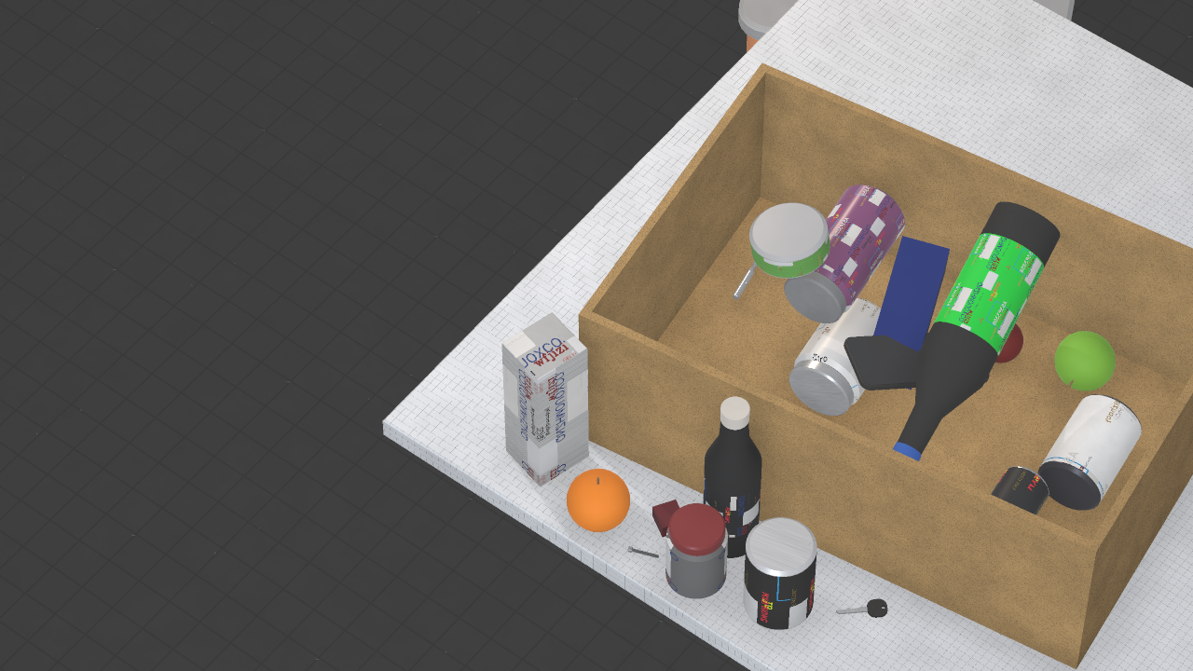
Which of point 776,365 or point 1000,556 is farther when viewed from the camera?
point 776,365

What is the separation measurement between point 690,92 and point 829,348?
1.603m

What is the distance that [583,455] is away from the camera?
14.320 ft

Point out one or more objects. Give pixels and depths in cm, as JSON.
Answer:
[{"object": "jar", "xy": [830, 363], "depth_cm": 434.9}, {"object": "box", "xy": [545, 399], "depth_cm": 423.1}]

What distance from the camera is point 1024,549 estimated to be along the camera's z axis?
409.5 cm

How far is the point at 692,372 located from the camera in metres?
4.180

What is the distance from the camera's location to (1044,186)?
431.4 cm

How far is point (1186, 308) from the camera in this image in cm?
432.6

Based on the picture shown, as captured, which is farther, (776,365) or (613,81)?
(613,81)

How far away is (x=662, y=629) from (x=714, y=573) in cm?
113.4

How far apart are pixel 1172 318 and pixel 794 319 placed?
42.2cm

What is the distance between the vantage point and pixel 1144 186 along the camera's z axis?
459.6 cm

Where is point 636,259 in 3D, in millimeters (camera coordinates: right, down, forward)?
(42, -81, 4277)

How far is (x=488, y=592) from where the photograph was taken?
5.388 meters

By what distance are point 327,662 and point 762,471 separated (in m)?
1.234

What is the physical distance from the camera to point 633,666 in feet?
17.443

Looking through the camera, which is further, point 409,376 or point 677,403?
point 409,376

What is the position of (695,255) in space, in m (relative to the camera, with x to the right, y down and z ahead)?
(0.110, -0.088, 4.460)
